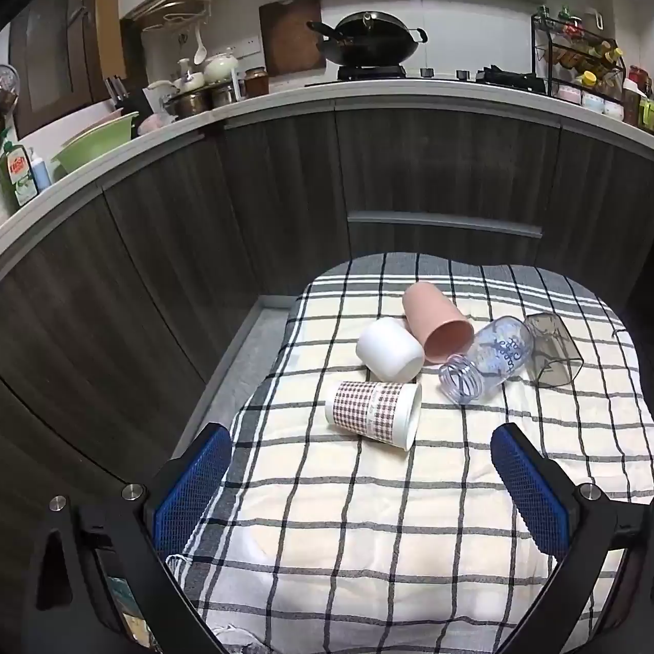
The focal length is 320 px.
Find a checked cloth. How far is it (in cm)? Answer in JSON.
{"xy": [332, 539], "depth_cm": 26.4}
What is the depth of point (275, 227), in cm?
96.5
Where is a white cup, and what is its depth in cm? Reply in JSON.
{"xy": [388, 350], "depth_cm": 36.0}
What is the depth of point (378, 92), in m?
0.594
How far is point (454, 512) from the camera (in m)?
0.274
